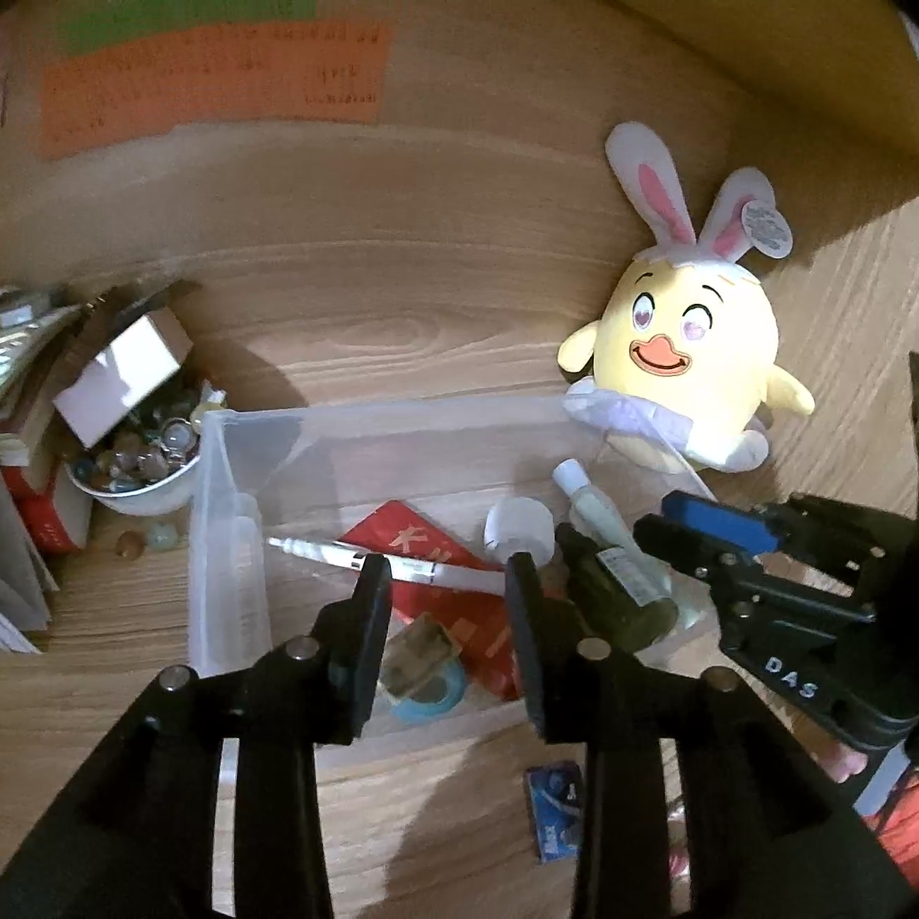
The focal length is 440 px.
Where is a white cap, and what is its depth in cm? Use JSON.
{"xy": [519, 527], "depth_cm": 22.5}
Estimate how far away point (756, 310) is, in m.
0.244
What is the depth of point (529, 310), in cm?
33.9
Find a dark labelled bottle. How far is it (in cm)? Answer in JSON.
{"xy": [622, 587], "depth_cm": 19.1}
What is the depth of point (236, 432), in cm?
19.6
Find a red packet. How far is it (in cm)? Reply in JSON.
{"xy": [410, 538], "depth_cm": 24.1}
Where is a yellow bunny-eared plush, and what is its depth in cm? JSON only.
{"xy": [686, 361], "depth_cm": 26.3}
